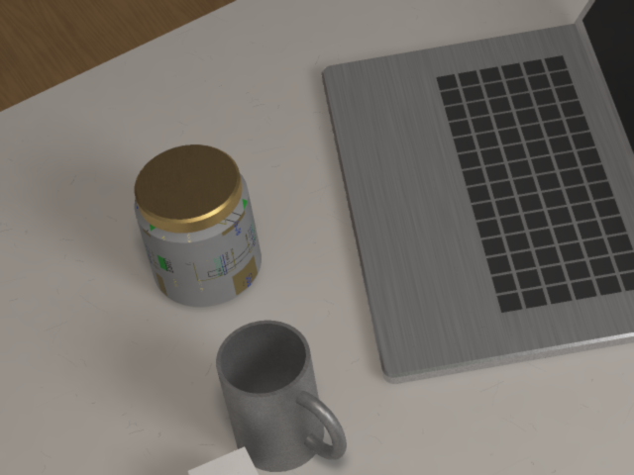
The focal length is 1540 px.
I need to know: is the spot at pixel (x=610, y=72) nearer the camera than the mug at (x=282, y=414) is? Answer yes or no. -> No.
If I'm looking through this camera, how far away is the jar at (x=197, y=225)? -> 4 feet.
Which is closer to where the photo was taken from, the spot at pixel (x=470, y=129) or the spot at pixel (x=449, y=429)? -> The spot at pixel (x=449, y=429).
From the camera, how far is the laptop at (x=493, y=194)? -> 4 feet.
